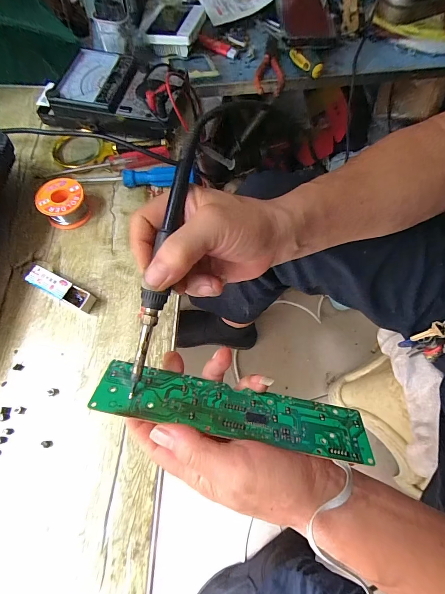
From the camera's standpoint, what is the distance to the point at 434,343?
421 millimetres

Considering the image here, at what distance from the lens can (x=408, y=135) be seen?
12.24 inches

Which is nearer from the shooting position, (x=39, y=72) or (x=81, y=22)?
(x=39, y=72)

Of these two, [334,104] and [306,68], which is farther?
[334,104]

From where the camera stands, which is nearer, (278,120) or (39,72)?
(39,72)

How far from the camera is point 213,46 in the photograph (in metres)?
0.532

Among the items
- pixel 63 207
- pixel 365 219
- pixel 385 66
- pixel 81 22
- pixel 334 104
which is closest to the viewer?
pixel 365 219

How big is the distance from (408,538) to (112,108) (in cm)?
52.4

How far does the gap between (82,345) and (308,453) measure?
0.238 metres

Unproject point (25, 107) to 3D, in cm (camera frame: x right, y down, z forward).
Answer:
(-29.7, -28.5, 46.1)

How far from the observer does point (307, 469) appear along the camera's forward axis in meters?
0.210

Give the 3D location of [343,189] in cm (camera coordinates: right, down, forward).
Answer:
(10.8, -9.6, 27.3)

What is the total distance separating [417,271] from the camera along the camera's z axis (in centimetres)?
37.4

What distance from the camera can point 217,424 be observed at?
22.3 cm

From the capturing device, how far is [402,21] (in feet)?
1.798

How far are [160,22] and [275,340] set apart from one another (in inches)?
28.32

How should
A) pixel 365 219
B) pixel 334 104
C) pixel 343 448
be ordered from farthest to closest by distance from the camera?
pixel 334 104
pixel 365 219
pixel 343 448

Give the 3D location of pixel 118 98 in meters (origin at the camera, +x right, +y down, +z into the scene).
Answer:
(-0.138, -0.264, 0.407)

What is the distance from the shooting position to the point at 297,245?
26.8cm

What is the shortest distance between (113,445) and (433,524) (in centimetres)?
25.9

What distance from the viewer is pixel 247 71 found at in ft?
1.727

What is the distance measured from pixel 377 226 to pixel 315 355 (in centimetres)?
55.6

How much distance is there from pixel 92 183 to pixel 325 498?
0.419 m
